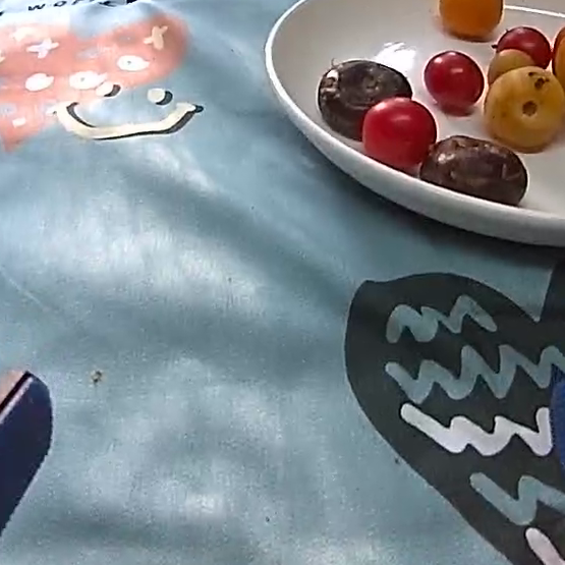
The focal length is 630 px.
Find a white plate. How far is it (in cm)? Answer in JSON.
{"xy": [375, 17], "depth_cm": 36.9}
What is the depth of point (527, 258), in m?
0.224
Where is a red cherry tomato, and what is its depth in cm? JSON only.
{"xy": [397, 132], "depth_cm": 24.9}
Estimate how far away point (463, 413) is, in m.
0.188
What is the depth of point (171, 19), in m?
0.387
